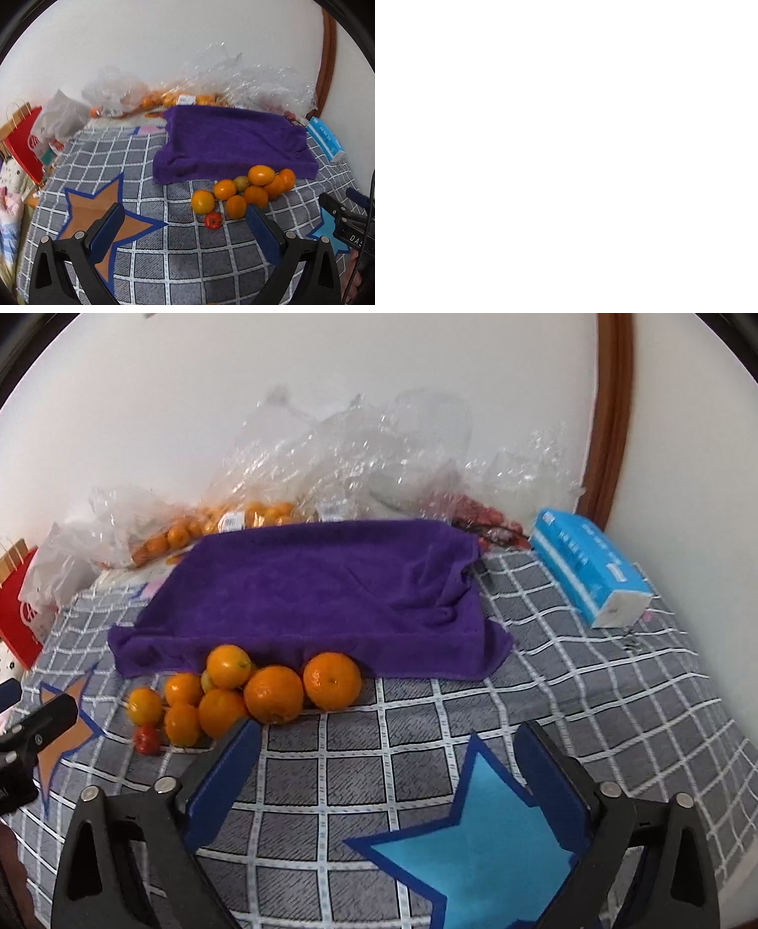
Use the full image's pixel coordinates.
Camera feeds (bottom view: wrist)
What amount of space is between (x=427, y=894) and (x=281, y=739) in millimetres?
140

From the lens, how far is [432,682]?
0.230 metres

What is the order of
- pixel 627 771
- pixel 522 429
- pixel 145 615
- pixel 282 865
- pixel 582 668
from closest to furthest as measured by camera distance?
pixel 282 865 < pixel 627 771 < pixel 582 668 < pixel 145 615 < pixel 522 429

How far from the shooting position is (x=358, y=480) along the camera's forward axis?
36.6 cm

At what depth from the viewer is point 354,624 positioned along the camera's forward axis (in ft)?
0.907

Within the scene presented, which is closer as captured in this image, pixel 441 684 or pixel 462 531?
pixel 441 684

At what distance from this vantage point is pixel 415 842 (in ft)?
0.469

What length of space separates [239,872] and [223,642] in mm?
169

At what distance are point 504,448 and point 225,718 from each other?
0.551 meters

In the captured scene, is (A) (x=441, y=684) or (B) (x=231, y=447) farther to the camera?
(B) (x=231, y=447)

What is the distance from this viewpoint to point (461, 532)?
352 millimetres

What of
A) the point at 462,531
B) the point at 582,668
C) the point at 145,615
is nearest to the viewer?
the point at 582,668

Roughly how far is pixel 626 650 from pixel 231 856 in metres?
0.369

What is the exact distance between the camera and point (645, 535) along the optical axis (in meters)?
0.374

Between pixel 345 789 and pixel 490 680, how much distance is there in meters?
0.136

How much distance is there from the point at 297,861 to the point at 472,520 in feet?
1.371

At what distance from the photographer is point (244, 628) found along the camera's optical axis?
0.911 ft

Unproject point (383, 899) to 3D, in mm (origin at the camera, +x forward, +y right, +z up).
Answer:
(116, 1, -149)

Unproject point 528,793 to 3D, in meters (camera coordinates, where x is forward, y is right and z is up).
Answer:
(0.159, 0.096, -0.110)

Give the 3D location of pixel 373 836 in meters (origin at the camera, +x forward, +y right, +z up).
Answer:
(0.147, -0.004, -0.123)

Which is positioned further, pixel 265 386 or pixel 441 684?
pixel 265 386

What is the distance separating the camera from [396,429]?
272 millimetres

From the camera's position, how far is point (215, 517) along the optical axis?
1.412 ft
